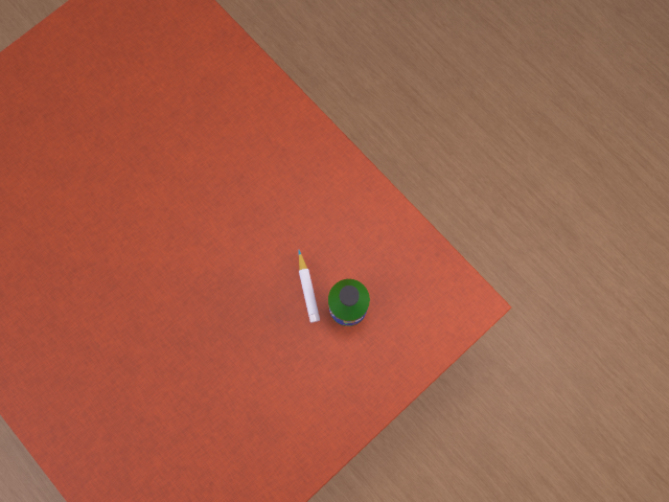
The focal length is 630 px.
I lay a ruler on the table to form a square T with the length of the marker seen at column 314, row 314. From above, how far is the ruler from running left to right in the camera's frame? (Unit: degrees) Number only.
11
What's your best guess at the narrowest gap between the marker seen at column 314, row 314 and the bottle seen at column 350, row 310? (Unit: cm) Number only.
1.9
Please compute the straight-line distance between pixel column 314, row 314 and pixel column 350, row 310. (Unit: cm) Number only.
13.0
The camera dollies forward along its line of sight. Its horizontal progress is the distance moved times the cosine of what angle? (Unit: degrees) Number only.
78
